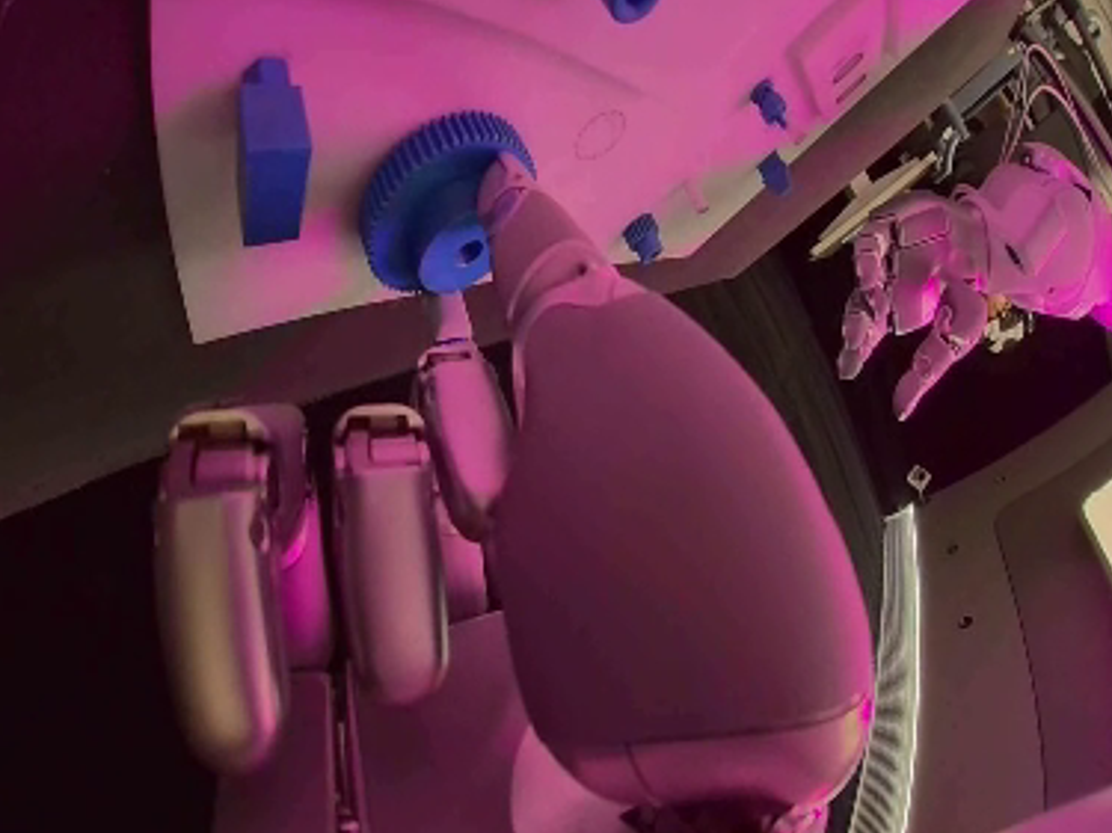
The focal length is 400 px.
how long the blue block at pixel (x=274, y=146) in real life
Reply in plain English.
In real life, the blue block at pixel (x=274, y=146) is about 3.3 centimetres long.
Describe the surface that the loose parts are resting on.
They are on a pale, flat panel or tabletop that looks pink under the magenta lighting.
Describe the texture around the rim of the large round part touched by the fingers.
Its rim is lined with evenly spaced ridges, or teeth.
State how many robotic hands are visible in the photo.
Two robotic hands are visible.
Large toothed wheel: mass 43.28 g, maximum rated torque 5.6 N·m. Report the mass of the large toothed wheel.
The large toothed wheel has a mass of 43.28 g.
